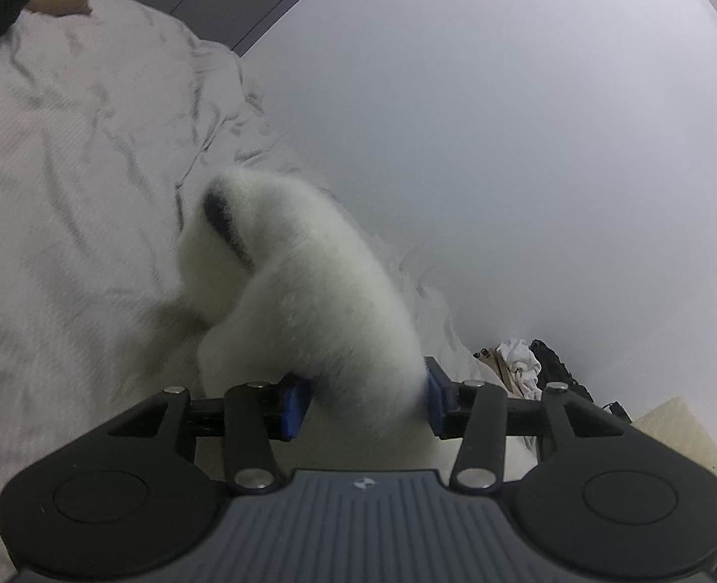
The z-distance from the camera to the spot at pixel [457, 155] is 1.243 metres.
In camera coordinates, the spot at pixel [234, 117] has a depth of 0.654 metres.
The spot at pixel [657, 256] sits 1.157 metres from the camera.
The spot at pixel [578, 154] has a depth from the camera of 1.123 metres.
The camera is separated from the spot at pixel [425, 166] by 1.284 metres.
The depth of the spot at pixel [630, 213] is 1.138 metres.
